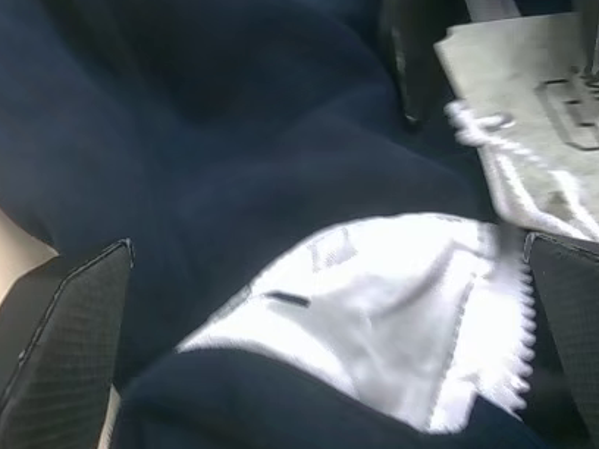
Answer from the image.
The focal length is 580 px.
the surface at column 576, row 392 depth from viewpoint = 0.092 m
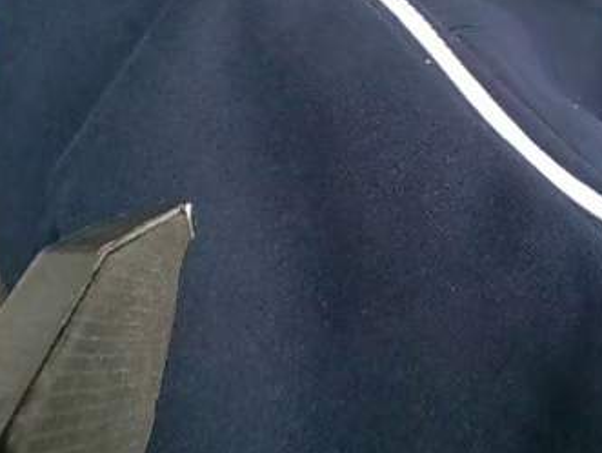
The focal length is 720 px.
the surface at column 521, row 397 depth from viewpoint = 0.110 m
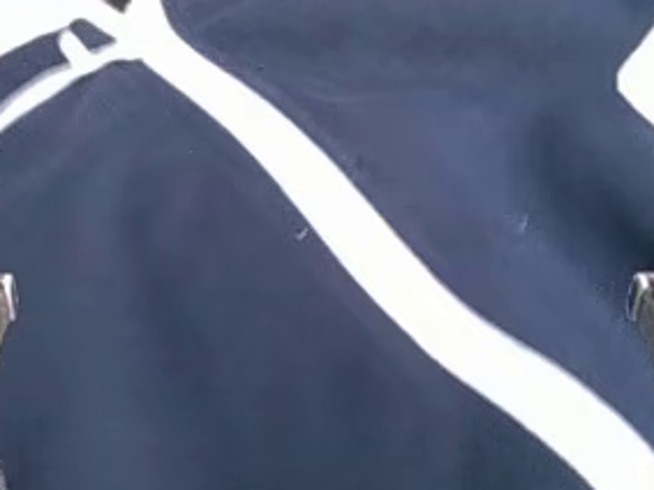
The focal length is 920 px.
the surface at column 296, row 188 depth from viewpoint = 0.226 m
